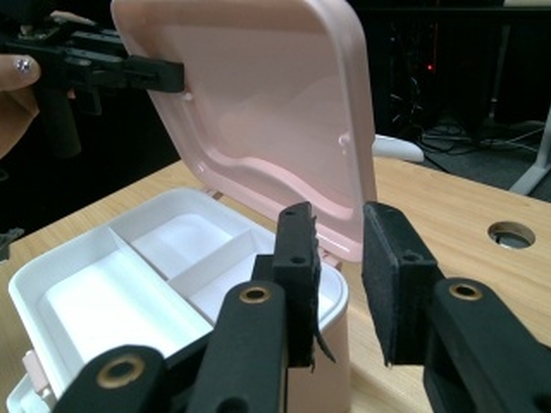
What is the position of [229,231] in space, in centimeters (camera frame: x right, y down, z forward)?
(-3.8, 2.1, 32.5)

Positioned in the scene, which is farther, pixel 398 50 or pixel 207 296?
pixel 398 50

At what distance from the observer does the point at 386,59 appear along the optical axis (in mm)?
1579

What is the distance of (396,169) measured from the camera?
56.8 cm

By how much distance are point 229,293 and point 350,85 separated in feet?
0.411

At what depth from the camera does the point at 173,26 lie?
28.4 cm

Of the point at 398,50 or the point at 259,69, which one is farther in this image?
the point at 398,50

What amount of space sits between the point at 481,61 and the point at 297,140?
1.766m

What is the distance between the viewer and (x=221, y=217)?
0.329 meters

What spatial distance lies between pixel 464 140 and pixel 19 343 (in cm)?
201.0

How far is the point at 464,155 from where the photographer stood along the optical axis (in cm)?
178.3

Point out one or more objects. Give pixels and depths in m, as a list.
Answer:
- lid [262,104]: 0.258 m

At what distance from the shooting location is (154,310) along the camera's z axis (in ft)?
0.896

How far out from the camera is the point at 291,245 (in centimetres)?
8.2

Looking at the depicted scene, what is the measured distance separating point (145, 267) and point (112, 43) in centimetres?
18.2

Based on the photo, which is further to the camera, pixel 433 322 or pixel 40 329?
pixel 40 329

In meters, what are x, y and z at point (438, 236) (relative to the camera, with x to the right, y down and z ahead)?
(0.193, 0.036, 0.429)

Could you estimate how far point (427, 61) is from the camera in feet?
6.333
